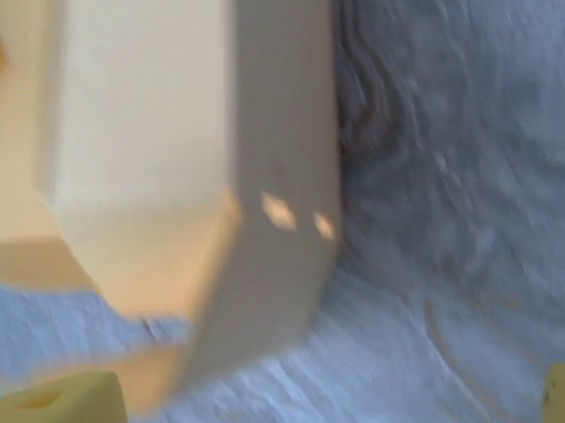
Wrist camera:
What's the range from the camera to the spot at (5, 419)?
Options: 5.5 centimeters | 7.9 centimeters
7.9 centimeters
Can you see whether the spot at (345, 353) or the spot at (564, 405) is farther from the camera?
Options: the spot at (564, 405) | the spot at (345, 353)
the spot at (345, 353)
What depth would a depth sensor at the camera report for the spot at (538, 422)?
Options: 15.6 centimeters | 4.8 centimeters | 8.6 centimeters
15.6 centimeters
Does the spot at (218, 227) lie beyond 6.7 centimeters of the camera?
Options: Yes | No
Yes
